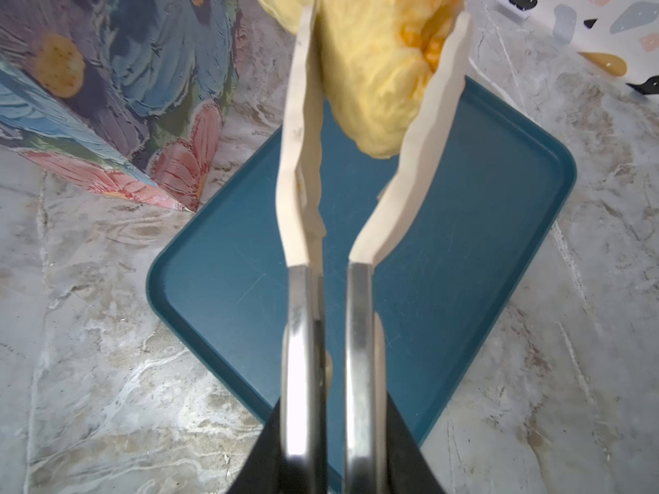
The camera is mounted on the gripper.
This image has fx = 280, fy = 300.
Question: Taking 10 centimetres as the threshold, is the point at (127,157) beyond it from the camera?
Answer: yes

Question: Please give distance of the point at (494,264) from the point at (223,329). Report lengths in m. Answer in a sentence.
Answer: Measured in 3D, the distance from the point at (494,264) to the point at (223,329) is 0.262 metres.

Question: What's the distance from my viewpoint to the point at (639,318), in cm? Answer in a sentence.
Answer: The point at (639,318) lies at roughly 26.0 centimetres from the camera.

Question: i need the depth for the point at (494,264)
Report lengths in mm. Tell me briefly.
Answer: The depth of the point at (494,264) is 266 millimetres.

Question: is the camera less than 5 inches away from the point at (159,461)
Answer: no

